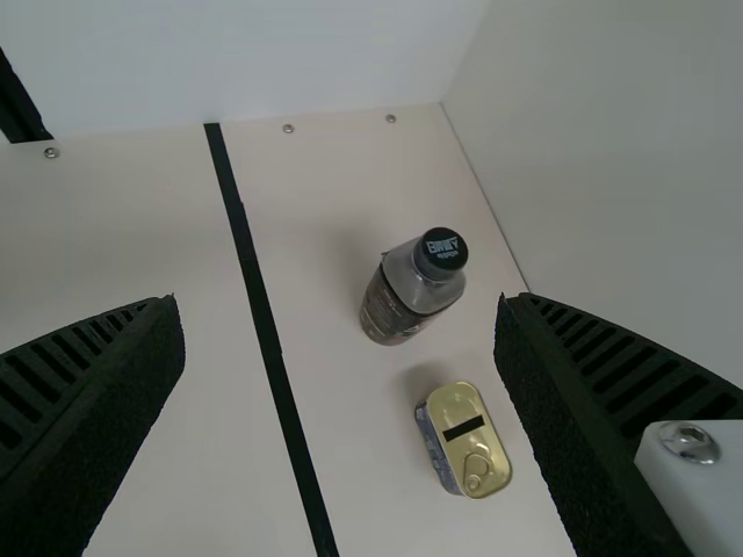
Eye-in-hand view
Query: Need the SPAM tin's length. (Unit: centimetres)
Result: 9.8
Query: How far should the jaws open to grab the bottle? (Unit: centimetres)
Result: 6.5
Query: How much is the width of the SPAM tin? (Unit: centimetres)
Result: 6.5
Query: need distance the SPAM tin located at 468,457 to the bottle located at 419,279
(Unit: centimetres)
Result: 17.4
